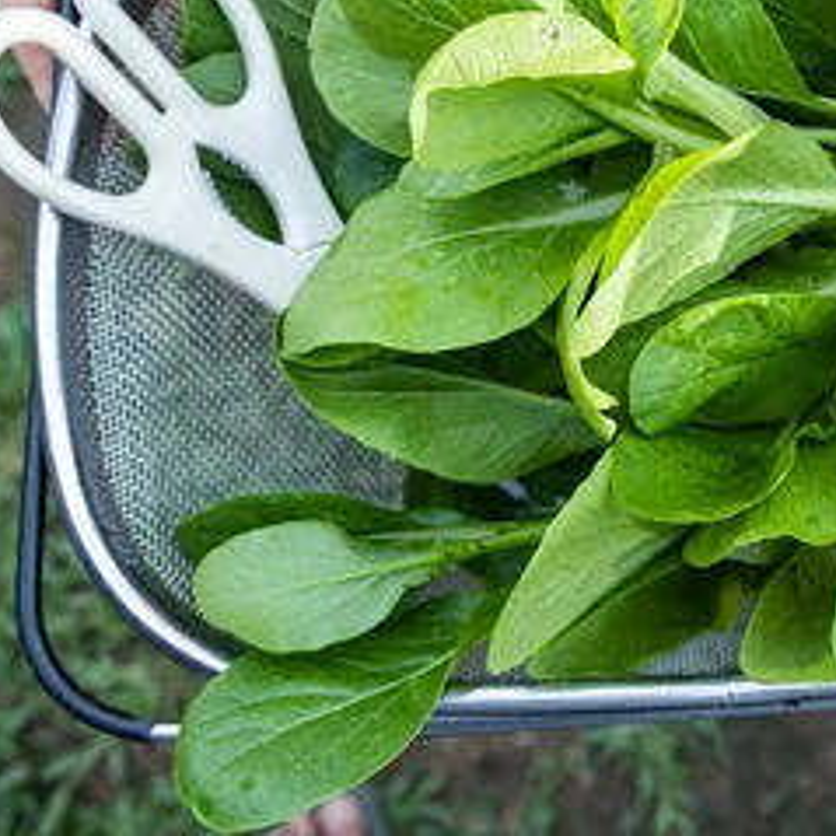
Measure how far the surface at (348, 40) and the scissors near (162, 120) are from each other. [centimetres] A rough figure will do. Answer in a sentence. The vector from the surface at (348, 40) to the scissors near (162, 120) has a length of 6 cm.
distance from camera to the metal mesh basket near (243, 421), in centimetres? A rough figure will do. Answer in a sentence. The metal mesh basket near (243, 421) appears at a camera distance of 66 cm.
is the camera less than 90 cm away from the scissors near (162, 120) yes
